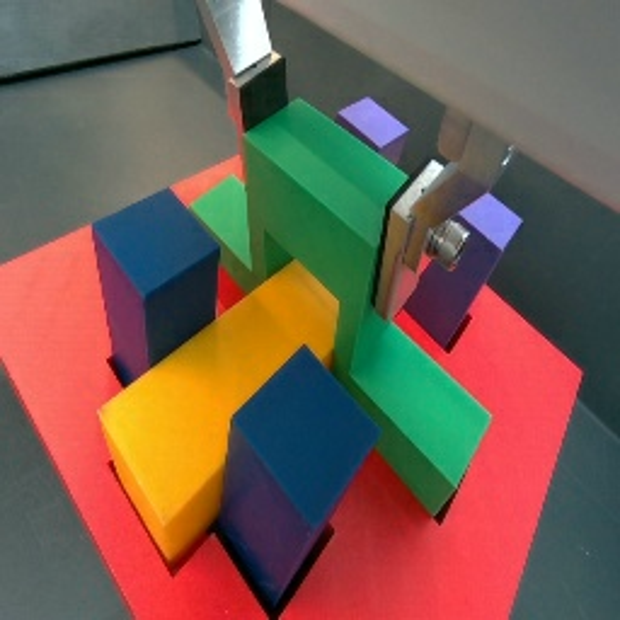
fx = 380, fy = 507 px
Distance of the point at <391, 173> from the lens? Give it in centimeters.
about 12.9 cm
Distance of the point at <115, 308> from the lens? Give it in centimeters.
about 13.5 cm
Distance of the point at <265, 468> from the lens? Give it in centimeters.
about 9.4 cm
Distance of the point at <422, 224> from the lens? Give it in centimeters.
about 10.2 cm
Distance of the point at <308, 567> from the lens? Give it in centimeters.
about 15.8 cm
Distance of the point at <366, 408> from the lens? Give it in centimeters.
about 15.3 cm
